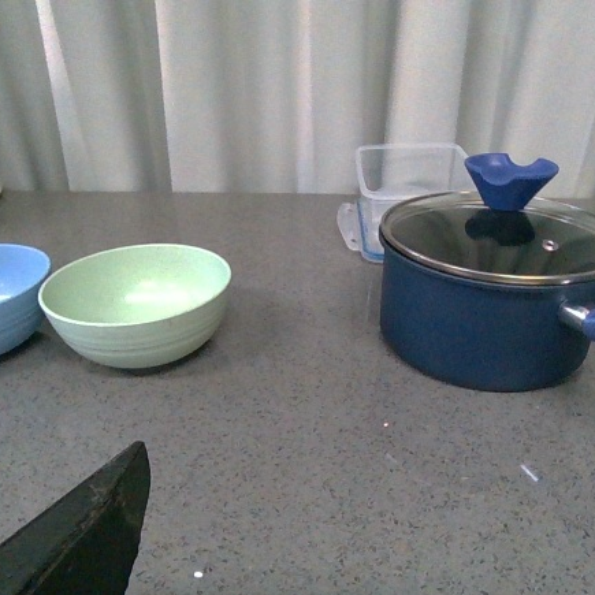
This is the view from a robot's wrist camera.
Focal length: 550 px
(1) What's the sideways correction so the jaws line up with the navy lidded pot seen at (490, 308) in cm?
Solution: right 9.6
(2) What's the forward offset of the navy lidded pot seen at (490, 308) from the fingertips along the tool axis in cm?
Solution: 22.2
